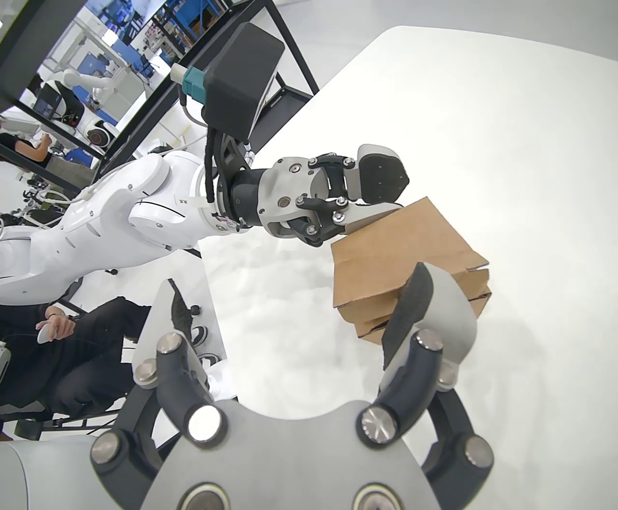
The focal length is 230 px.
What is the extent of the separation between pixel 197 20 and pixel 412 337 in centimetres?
384.3

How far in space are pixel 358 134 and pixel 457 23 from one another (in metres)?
1.599

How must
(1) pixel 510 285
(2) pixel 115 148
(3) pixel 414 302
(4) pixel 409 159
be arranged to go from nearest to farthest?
(3) pixel 414 302, (1) pixel 510 285, (4) pixel 409 159, (2) pixel 115 148

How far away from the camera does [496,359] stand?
179 millimetres

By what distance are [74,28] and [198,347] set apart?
12.597 feet

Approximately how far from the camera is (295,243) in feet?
1.140

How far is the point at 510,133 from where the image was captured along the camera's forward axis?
0.241m

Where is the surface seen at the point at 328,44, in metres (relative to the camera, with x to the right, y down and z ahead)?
(0.251, -1.667, 1.736)

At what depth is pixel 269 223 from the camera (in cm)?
21.3

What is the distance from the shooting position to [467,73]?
0.996 feet

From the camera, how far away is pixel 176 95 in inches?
24.83

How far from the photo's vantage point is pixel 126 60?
2723 mm

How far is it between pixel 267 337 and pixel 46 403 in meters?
1.015

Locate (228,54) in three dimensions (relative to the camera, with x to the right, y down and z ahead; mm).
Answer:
(-40, -118, 130)

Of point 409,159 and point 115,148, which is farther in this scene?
point 115,148

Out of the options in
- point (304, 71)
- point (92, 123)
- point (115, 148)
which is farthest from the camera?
point (92, 123)

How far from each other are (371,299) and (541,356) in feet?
0.508

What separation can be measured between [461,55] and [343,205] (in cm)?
37.2

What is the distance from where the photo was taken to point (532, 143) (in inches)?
8.84

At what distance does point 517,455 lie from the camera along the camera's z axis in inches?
5.85

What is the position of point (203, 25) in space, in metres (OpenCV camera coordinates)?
(-1.095, -2.695, 2.531)

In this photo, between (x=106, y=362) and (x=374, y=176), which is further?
(x=106, y=362)

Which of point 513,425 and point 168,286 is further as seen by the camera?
point 513,425
